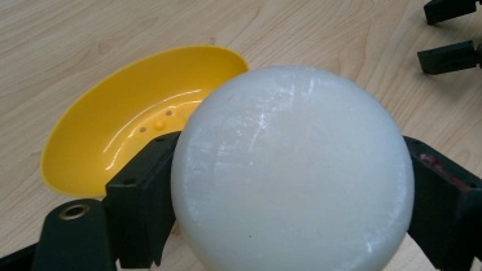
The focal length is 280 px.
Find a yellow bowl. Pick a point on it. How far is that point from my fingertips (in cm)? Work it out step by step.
Where the fingertips would meet: at (279, 152), depth: about 11.4 cm
Yellow bowl: at (139, 104), depth: about 18.3 cm
Ahead = object depth - fingertip depth = 18.3 - 11.4 = 6.9 cm
Right of the fingertips: about -8.5 cm
Down from the fingertips: about -2.7 cm
Straight-line distance = sqrt(ahead^2 + right^2 + down^2) = sqrt(6.9^2 + (-8.5)^2 + (-2.7)^2) = 11.3 cm
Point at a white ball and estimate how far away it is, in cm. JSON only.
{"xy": [292, 174], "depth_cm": 7.0}
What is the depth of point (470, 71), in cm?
26.0
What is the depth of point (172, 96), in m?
0.19
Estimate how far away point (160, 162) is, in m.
0.08
